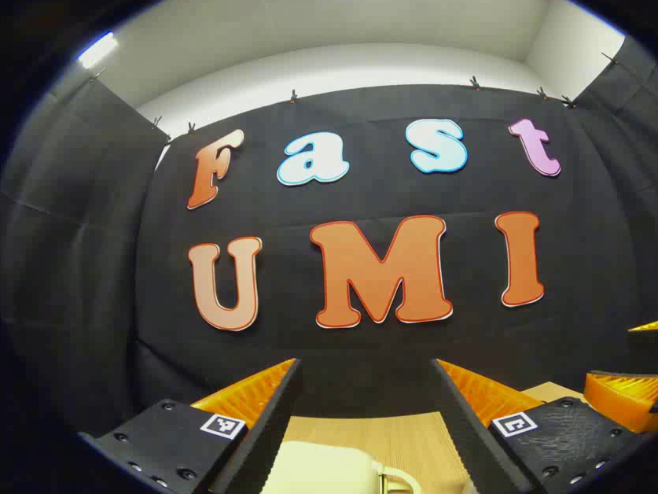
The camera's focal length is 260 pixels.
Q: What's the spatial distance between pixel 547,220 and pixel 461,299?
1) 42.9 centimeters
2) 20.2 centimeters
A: 1) 42.9 centimeters
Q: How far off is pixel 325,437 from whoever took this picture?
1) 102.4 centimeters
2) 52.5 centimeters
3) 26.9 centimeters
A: 2) 52.5 centimeters
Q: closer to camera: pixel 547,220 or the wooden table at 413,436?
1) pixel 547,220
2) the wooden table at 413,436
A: 2) the wooden table at 413,436
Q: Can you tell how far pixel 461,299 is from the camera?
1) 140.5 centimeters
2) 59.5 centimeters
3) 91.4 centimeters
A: 2) 59.5 centimeters
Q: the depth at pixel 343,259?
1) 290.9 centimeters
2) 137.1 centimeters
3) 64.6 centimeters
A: 3) 64.6 centimeters
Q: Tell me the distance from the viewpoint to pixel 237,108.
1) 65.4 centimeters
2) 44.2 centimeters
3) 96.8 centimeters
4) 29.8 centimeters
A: 3) 96.8 centimeters
